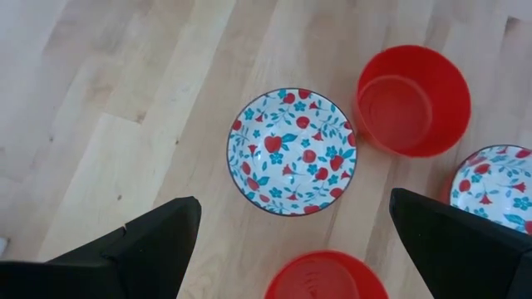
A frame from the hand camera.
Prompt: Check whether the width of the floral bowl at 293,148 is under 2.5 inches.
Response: No

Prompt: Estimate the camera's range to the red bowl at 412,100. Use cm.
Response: About 31 centimeters

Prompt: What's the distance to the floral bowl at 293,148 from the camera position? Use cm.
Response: About 29 centimeters

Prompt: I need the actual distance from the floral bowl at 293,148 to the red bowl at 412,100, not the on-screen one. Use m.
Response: About 0.15 meters

